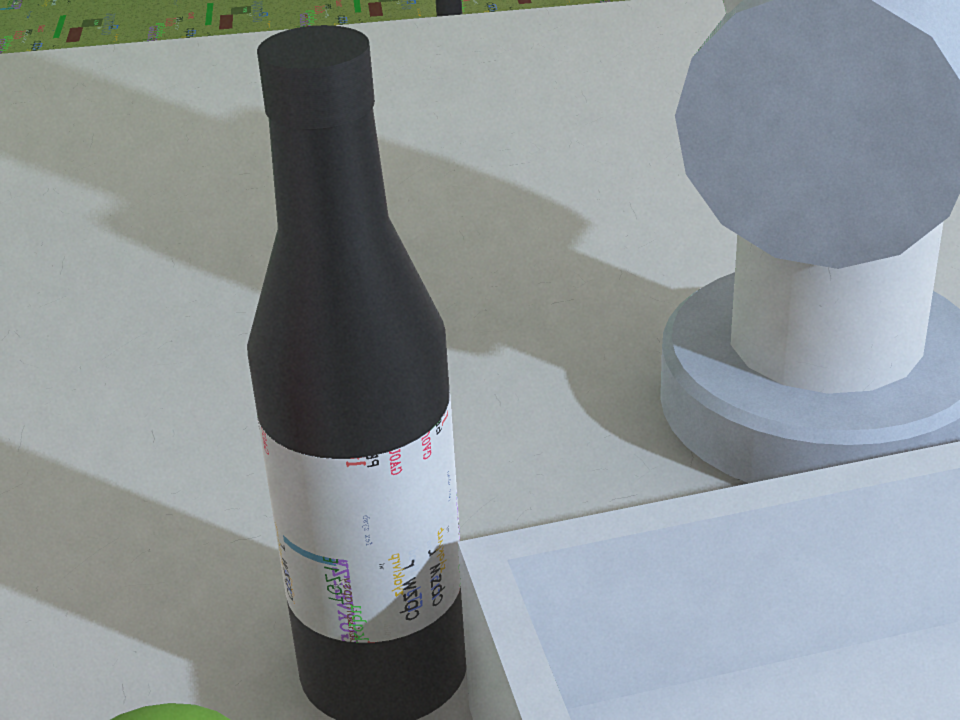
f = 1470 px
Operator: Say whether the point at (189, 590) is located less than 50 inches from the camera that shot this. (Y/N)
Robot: Y
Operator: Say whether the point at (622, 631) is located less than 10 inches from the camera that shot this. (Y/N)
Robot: N
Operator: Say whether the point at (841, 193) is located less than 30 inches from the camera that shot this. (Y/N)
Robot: Y
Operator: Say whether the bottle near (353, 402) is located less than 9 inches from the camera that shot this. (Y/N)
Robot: N
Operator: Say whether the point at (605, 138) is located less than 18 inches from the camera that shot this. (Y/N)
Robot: N
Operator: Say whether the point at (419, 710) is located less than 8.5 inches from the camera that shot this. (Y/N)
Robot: N
